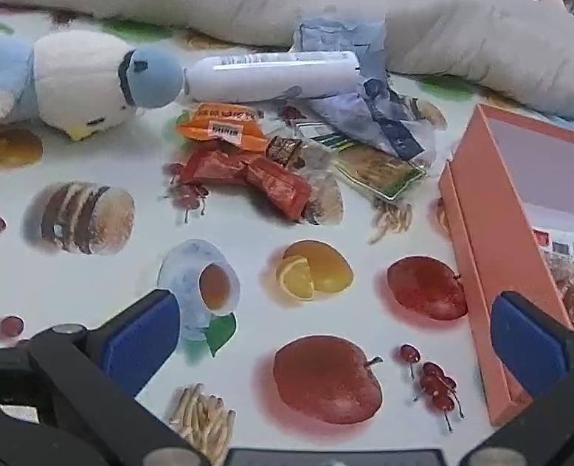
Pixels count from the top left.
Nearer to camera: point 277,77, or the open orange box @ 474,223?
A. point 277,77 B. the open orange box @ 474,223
B.

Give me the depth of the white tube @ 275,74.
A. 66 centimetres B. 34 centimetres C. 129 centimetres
A.

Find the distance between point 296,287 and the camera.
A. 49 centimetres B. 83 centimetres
A.

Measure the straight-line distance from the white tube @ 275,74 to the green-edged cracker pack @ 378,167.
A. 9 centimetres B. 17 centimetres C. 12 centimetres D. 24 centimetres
B.

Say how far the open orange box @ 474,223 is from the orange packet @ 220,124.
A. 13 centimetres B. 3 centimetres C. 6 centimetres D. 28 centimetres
D.

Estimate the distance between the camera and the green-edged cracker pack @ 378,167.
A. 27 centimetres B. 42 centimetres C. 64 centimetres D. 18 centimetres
C.

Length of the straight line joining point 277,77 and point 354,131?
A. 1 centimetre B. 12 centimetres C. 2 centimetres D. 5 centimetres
B.

